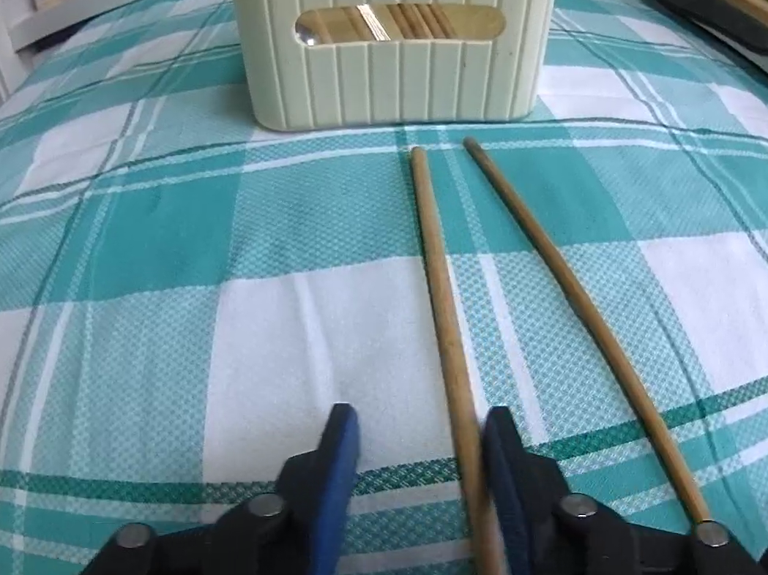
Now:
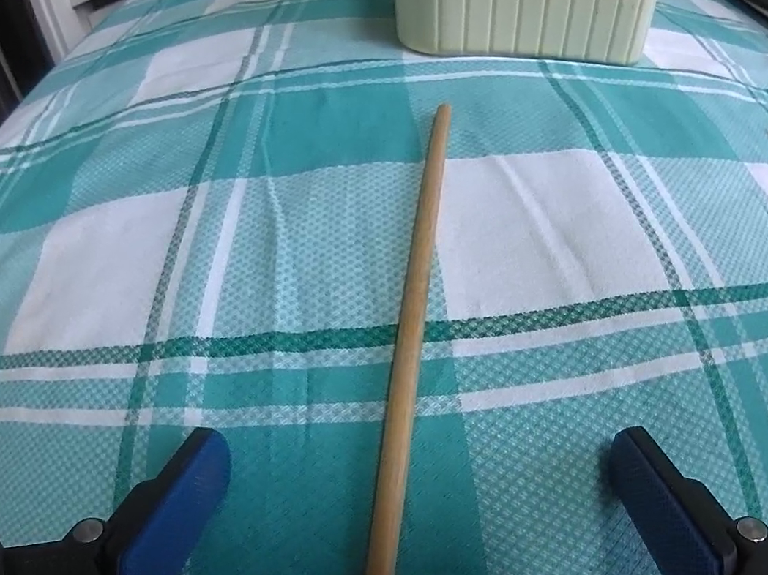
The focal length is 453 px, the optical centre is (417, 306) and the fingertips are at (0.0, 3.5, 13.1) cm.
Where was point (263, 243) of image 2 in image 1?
[72, 381]
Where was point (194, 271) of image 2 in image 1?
[22, 405]
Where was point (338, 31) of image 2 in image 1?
[203, 104]
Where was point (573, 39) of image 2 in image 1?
[439, 99]
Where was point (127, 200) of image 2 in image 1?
out of view
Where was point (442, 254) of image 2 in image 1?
[210, 407]
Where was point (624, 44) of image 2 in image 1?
[504, 98]
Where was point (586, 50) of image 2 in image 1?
[456, 110]
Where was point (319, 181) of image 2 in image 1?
[124, 311]
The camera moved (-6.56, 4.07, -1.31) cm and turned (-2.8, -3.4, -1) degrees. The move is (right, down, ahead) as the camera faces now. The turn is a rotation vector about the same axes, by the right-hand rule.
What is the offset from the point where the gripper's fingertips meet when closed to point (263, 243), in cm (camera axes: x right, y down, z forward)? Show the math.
In image 1: (72, 381)
Lens distortion: too large to triangulate
Estimated depth ≈ 15.1 cm
Right of the camera ≈ -5.4 cm
Down from the camera ≈ -2.2 cm
From the fingertips = (right, down, depth) - fingertips = (-5.4, -2.2, 15.1) - (0.0, 3.5, 13.1) = (-5.4, -5.7, 2.0) cm
Would the fingertips close on that exact spot? no
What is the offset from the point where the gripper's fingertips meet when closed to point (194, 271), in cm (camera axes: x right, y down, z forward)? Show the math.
In image 1: (22, 405)
Lens distortion: too large to triangulate
Estimated depth ≈ 14.3 cm
Right of the camera ≈ -7.7 cm
Down from the camera ≈ -1.2 cm
From the fingertips = (right, down, depth) - fingertips = (-7.7, -1.2, 14.3) - (0.0, 3.5, 13.1) = (-7.7, -4.7, 1.2) cm
Would the fingertips close on that exact spot? no
